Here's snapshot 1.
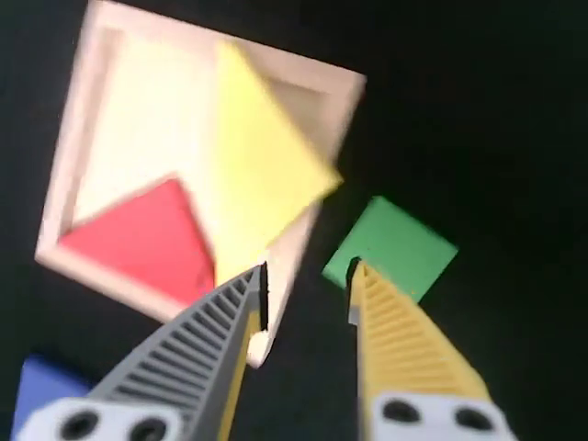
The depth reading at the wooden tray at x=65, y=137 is 20.2 cm.
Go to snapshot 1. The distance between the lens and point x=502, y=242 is 15.4 cm.
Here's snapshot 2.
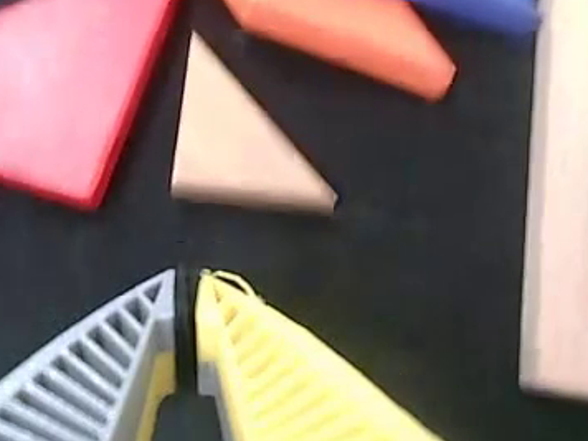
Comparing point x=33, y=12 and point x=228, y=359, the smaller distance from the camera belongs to point x=228, y=359.
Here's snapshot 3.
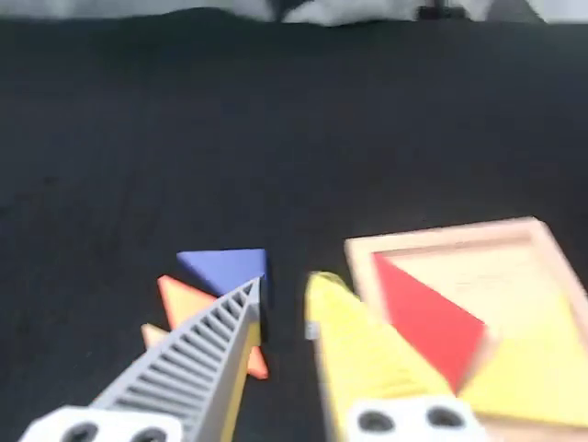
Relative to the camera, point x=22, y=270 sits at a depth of 22.4 cm.
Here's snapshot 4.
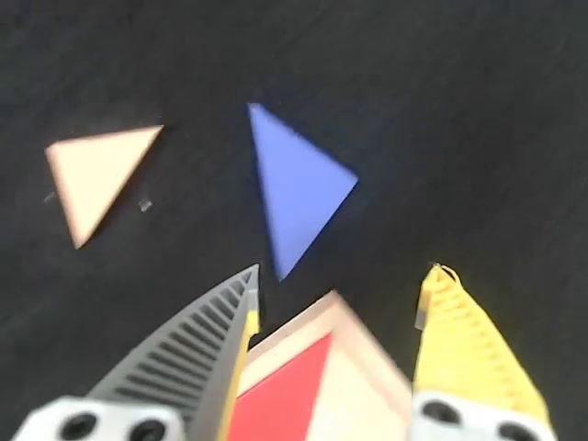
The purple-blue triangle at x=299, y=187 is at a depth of 15.8 cm.
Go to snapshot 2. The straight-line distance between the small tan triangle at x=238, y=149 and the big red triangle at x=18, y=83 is 5.2 cm.
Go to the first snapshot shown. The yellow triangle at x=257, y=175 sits 16.9 cm from the camera.
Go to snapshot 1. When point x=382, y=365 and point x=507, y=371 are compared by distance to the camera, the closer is point x=382, y=365.
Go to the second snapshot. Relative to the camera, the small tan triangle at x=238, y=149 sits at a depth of 16.4 cm.
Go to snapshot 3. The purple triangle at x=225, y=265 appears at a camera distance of 22.3 cm.
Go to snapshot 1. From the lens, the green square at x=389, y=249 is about 15.9 cm away.
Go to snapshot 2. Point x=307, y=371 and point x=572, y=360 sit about 7.4 cm from each other.
